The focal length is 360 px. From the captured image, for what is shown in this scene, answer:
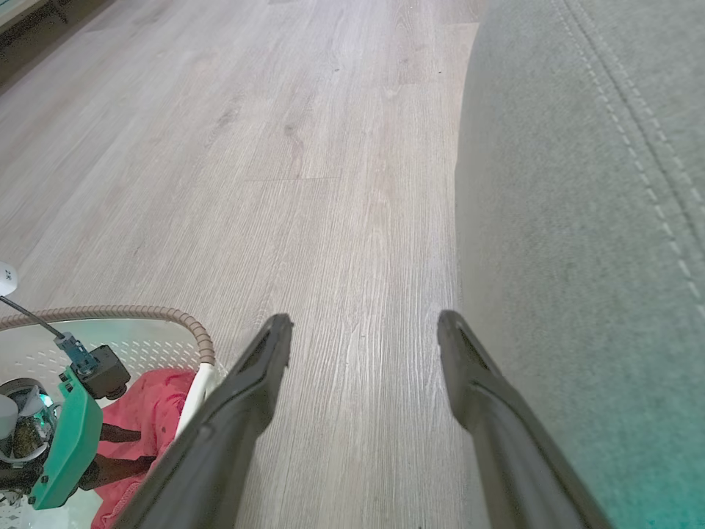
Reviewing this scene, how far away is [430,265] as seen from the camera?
0.510 meters

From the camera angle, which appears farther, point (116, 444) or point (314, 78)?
point (314, 78)

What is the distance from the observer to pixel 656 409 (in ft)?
0.275

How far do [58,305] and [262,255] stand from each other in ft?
1.074

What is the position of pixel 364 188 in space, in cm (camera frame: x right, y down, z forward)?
(2.1, -12.9, 62.3)

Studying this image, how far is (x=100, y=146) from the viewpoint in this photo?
2.734 ft

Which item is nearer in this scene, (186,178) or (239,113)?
(186,178)

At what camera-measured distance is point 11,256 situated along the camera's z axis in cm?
65.2

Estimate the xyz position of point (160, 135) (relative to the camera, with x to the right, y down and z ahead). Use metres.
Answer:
(-0.428, -0.288, 0.820)

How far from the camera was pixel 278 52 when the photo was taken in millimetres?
995

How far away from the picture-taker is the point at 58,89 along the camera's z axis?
1063 millimetres

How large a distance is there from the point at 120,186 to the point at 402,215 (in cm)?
56.3

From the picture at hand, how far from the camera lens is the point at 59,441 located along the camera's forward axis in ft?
0.831

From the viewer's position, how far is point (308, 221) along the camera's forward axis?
59.5cm

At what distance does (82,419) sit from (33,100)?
1.224m

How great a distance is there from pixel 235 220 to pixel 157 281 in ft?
0.501

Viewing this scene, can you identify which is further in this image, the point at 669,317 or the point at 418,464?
the point at 418,464

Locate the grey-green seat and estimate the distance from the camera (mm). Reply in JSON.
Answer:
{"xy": [626, 221], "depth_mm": 107}
